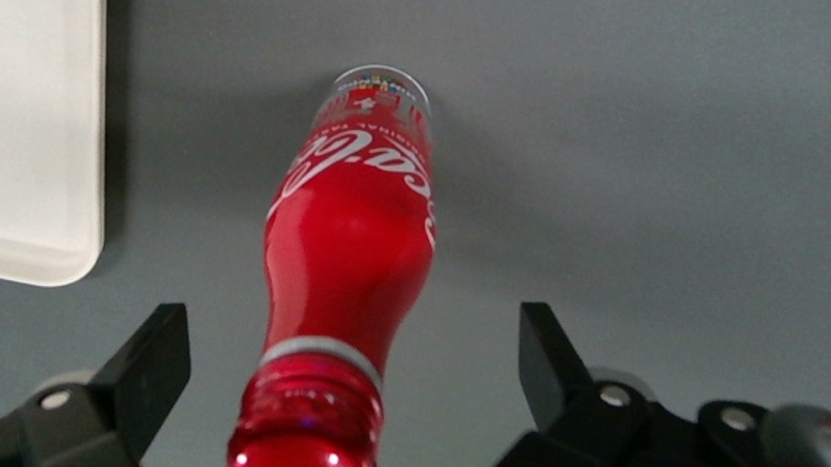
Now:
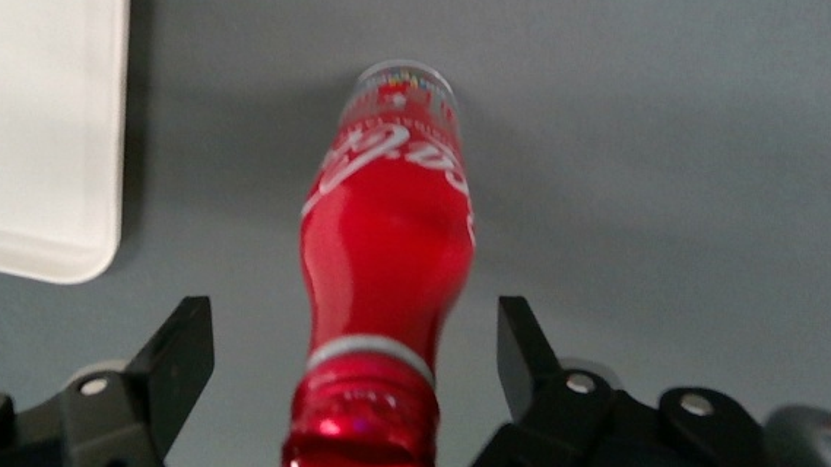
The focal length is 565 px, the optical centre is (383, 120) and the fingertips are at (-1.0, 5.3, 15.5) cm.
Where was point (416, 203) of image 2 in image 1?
[375, 206]
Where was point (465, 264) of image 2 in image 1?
[422, 267]
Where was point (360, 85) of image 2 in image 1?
[333, 89]
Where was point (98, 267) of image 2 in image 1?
[83, 270]
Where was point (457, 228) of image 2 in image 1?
[415, 231]
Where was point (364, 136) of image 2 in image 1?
[328, 141]
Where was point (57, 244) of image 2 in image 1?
[41, 248]
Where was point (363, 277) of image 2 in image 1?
[318, 279]
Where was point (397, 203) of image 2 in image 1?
[356, 207]
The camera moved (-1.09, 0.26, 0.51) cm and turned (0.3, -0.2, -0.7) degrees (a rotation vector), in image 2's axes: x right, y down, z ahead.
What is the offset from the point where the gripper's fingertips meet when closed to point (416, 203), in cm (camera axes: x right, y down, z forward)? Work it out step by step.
In image 1: (375, 206)
Lens distortion: small
Corrected for the turn = (375, 206) rotated by (-0.3, 0.2, 0.7) degrees = (376, 209)
Shift in x = 376 - 416 = -40 px
Pixels from centre = 376 - 383 = -7 px
Depth = (focal length × move right - pixels from centre × move ahead) / shift = (565 × (-1.09) - (-7) × 0.51) / (-40) = (-615.85 - (-3.57)) / (-40) = -612.28 / (-40) = 15.3 cm
Right of the camera = (x - centre x) × depth / focal length = (416 - 383) × 15.3 / 565 = 0.9 cm
Down from the camera = (y - centre y) × depth / focal length = (203 - 120) × 15.3 / 565 = 2.2 cm
From the fingertips = (right, down, depth) - fingertips = (0.9, 2.2, 15.3) - (-1.0, 5.3, 15.5) = (1.9, -3.1, -0.2) cm
Between the fingers? no
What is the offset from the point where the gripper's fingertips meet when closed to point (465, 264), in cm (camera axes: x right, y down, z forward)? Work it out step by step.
In image 1: (422, 267)
Lens distortion: small
Corrected for the turn = (422, 267) rotated by (-0.3, 0.2, 0.7) degrees = (422, 271)
Shift in x = 422 - 465 = -43 px
Pixels from centre = 422 - 383 = 39 px
Depth = (focal length × move right - pixels from centre × move ahead) / shift = (565 × (-1.09) - 39 × 0.51) / (-43) = (-615.85 - 19.89) / (-43) = -635.74 / (-43) = 14.8 cm
Right of the camera = (x - centre x) × depth / focal length = (465 - 383) × 14.8 / 565 = 2.1 cm
Down from the camera = (y - centre y) × depth / focal length = (264 - 120) × 14.8 / 565 = 3.8 cm
From the fingertips = (right, down, depth) - fingertips = (2.1, 3.8, 14.8) - (-1.0, 5.3, 15.5) = (3.1, -1.5, -0.7) cm
Between the fingers? maybe
